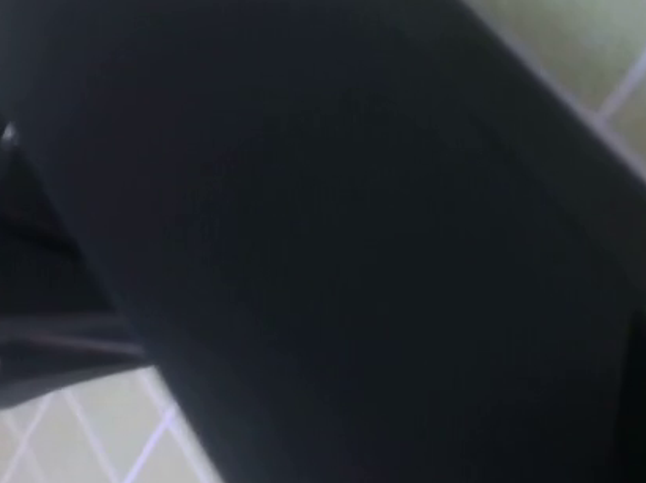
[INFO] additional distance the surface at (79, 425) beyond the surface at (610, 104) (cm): 14.9
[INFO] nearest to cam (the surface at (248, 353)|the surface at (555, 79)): surface at (248, 353)
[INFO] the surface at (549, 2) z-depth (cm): 19.4
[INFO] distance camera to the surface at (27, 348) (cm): 22.0
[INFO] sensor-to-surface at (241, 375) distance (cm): 11.7
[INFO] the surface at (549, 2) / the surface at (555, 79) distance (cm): 1.6
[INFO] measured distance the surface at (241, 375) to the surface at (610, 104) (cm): 10.5
